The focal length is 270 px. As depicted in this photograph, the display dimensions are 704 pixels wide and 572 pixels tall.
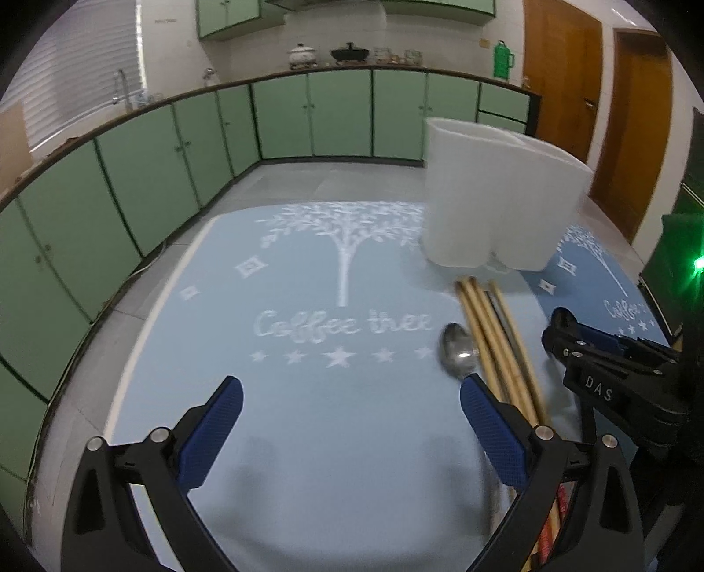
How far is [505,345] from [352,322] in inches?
4.53

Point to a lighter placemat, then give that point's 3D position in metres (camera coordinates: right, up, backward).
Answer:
(317, 396), at (-0.021, -0.061, -0.160)

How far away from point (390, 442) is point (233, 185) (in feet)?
6.75

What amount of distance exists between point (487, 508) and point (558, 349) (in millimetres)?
121

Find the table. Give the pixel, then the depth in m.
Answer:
(308, 425), 0.147 m

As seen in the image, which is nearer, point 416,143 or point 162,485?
point 162,485

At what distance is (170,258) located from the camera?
115.1cm

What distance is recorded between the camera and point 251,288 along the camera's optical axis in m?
0.23

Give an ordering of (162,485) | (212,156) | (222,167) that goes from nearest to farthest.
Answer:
(162,485), (212,156), (222,167)

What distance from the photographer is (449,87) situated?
1314 mm

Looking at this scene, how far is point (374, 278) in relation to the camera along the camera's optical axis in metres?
0.23

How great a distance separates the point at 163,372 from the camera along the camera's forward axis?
16.7cm

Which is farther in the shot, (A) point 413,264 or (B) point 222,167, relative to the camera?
(B) point 222,167

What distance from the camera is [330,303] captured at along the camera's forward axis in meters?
0.21

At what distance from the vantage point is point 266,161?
2.02 m

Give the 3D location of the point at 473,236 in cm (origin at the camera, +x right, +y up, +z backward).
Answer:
(10.5, 5.4, -21.2)

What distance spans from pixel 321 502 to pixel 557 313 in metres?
0.21

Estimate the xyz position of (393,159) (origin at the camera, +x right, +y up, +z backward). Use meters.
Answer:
(0.312, 1.055, -1.832)

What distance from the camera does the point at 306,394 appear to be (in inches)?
6.32
